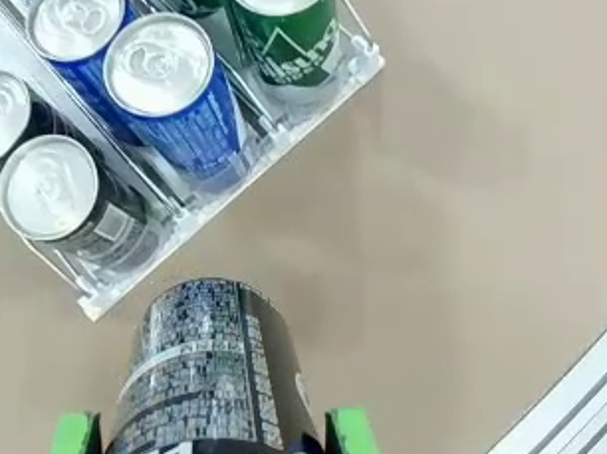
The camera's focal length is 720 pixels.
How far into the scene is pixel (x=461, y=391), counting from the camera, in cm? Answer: 41.3 centimeters
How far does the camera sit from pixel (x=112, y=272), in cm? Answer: 41.7 centimeters
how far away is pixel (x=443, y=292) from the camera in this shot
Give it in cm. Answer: 42.6 centimeters
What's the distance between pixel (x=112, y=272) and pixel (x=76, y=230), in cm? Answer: 9.9 centimeters
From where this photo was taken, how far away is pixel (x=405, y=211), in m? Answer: 0.437 meters
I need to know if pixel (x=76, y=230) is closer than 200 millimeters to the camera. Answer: No
